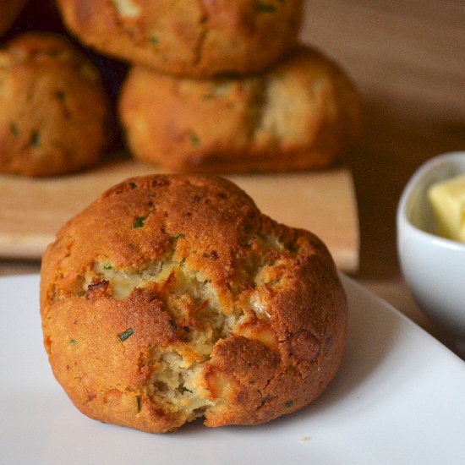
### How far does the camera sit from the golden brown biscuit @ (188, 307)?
~31.0 centimeters

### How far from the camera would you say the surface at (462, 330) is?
~36.9 centimeters

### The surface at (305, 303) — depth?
~31.8 centimeters

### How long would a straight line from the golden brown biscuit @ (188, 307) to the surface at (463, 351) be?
~10.5 centimeters

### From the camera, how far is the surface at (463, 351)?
~37.6 centimeters

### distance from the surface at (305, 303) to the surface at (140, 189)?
~5.7 centimeters

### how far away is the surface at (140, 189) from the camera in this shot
~34.1 centimeters

